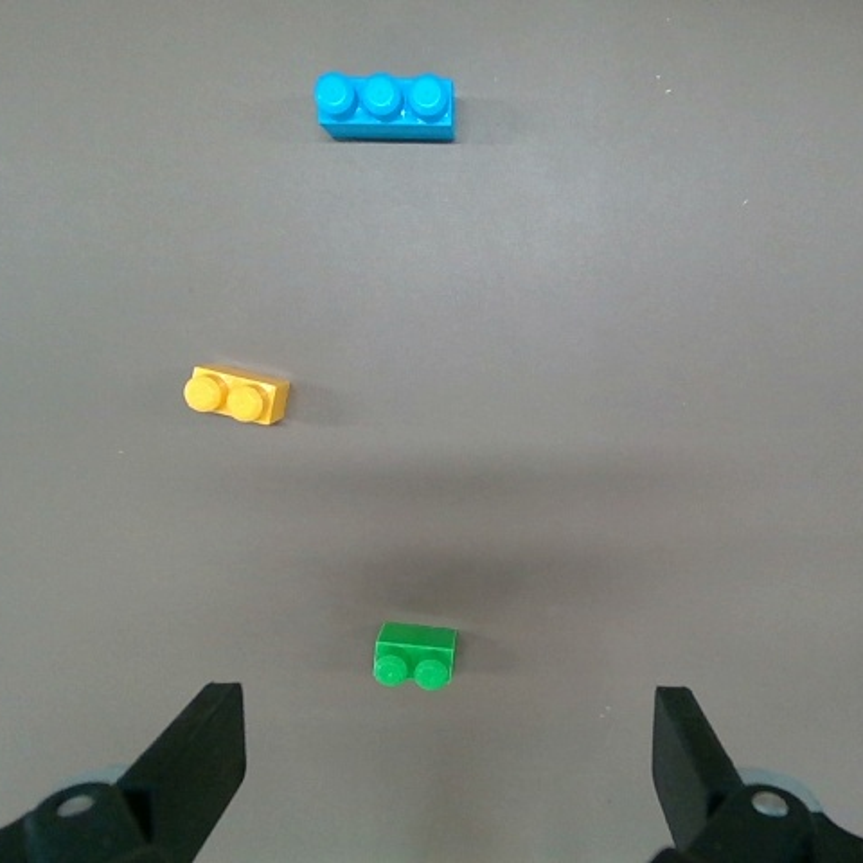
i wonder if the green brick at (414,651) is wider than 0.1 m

No

